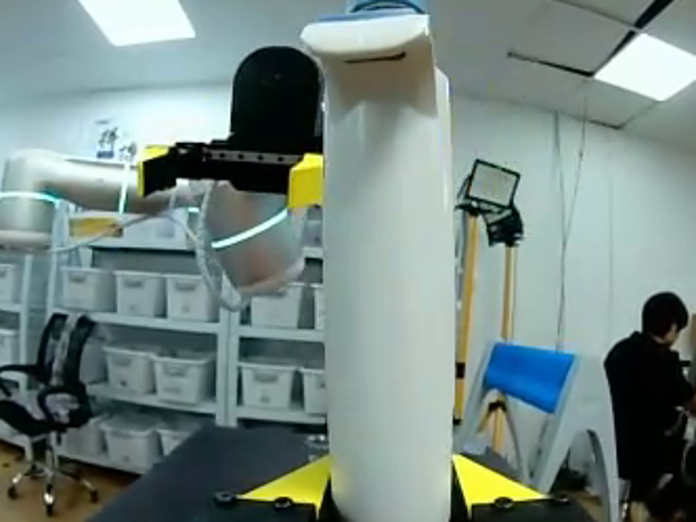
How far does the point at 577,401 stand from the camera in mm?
370

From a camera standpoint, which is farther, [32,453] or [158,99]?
[158,99]

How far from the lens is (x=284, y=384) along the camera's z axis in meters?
2.150

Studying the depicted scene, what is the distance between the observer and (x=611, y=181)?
9.360 ft

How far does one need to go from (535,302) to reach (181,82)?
9.688 ft

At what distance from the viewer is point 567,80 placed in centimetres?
246.3

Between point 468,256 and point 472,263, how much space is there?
0.039 meters

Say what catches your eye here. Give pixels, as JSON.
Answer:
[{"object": "pipette", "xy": [388, 336]}]

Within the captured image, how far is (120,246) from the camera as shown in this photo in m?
2.264

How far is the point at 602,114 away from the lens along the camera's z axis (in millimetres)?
2770

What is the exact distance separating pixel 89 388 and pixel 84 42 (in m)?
2.181

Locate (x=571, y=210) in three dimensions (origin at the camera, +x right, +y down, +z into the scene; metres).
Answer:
(1.547, -0.380, 2.811)

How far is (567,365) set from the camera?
40.5 centimetres

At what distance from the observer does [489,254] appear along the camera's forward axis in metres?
2.744

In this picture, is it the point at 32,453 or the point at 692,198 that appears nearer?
the point at 32,453

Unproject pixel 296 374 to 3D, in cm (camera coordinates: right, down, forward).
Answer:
(-27.0, 57.4, 221.1)

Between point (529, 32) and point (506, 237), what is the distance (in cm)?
119.1

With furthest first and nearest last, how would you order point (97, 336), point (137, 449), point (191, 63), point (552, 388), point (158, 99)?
point (158, 99)
point (191, 63)
point (97, 336)
point (137, 449)
point (552, 388)
